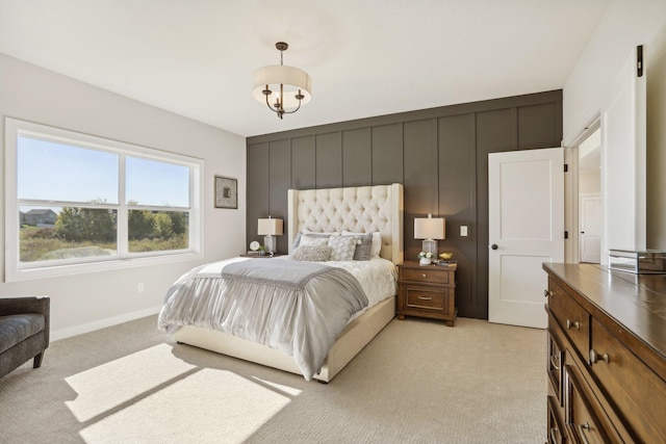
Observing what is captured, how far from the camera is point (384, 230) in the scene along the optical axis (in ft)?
14.3

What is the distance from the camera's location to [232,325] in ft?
8.77

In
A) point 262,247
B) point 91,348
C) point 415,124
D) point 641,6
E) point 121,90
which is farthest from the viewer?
point 262,247

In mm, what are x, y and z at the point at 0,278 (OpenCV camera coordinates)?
(-3049, 515, 2938)

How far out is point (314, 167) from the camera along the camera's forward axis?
5098 millimetres

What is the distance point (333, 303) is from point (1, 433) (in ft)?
6.91

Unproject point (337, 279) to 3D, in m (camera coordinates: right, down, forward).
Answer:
(0.04, 0.49, 2.75)

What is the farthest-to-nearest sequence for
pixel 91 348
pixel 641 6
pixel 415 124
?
pixel 415 124, pixel 91 348, pixel 641 6

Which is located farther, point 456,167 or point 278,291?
point 456,167

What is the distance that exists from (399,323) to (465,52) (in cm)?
290

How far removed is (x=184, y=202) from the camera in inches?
189

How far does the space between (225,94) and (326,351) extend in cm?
311

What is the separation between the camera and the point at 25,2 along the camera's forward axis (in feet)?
7.16

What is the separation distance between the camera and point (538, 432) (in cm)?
184

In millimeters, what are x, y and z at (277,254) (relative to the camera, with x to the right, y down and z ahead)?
(-917, 532, 5277)

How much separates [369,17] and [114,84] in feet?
9.55

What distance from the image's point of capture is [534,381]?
242 centimetres

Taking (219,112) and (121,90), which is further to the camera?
(219,112)

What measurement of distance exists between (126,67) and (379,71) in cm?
248

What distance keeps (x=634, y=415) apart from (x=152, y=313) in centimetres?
468

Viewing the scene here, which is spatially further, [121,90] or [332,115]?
[332,115]

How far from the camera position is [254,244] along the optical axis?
5.09 metres

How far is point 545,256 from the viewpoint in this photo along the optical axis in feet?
11.8
